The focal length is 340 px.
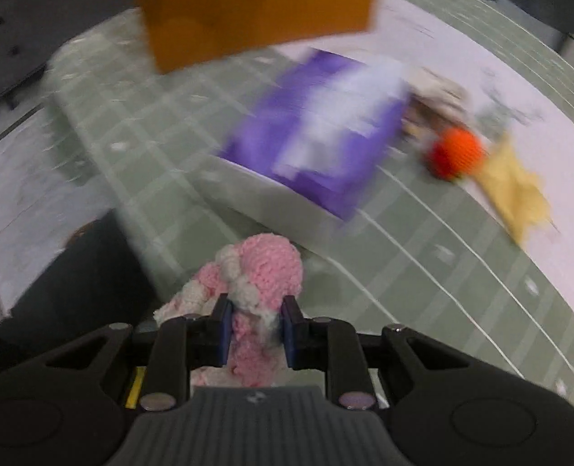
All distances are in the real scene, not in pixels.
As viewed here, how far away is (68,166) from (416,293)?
28.63 inches

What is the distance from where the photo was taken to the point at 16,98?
1.396m

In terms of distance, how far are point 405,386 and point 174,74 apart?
0.391 meters

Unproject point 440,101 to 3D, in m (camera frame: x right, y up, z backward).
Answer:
(0.146, 0.121, -0.278)

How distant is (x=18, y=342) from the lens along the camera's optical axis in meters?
0.340

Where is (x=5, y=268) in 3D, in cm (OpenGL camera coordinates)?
(-110.0, -15.1, -98.9)

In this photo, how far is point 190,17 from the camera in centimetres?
30.4

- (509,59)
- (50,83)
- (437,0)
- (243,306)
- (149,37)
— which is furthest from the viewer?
(437,0)

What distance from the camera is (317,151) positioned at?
0.206 meters

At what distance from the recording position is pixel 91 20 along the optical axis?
133.1 centimetres

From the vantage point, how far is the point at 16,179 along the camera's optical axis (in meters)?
1.161

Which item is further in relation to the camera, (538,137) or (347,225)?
(538,137)

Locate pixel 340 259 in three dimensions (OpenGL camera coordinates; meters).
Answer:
(0.041, -0.020, -0.258)

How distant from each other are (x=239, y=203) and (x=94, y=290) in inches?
10.77

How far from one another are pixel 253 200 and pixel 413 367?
0.189 metres

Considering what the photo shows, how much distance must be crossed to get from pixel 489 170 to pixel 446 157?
0.189 feet

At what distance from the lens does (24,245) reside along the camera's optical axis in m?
1.034

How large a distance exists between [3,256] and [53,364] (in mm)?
1434

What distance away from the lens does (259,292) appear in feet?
0.419

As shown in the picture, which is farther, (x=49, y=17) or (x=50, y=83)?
(x=49, y=17)

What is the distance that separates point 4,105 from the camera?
4.533 feet

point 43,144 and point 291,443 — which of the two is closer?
point 291,443

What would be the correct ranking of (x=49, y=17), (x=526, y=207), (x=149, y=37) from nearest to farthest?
(x=526, y=207), (x=149, y=37), (x=49, y=17)
